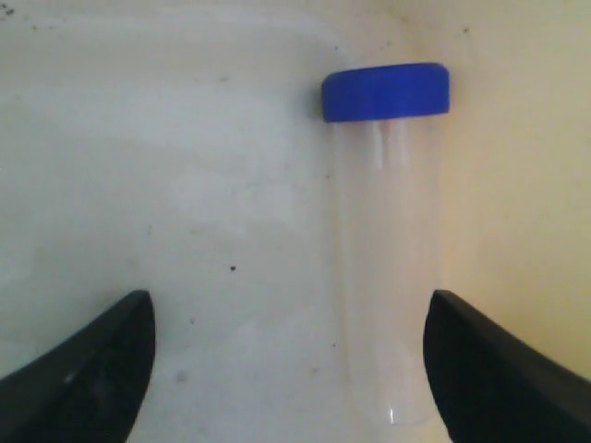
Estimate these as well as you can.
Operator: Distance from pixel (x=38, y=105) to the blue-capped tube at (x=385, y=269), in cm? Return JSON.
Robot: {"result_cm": 10.9}
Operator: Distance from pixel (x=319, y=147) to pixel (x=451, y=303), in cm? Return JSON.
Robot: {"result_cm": 5.9}
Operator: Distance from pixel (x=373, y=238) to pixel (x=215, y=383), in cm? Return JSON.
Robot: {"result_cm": 6.6}
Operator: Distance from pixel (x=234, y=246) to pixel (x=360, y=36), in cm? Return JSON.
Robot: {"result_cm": 7.2}
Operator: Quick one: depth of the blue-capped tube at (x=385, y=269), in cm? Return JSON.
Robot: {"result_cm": 14.7}
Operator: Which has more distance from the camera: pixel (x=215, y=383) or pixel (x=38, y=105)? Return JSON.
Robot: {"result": "pixel (x=215, y=383)"}
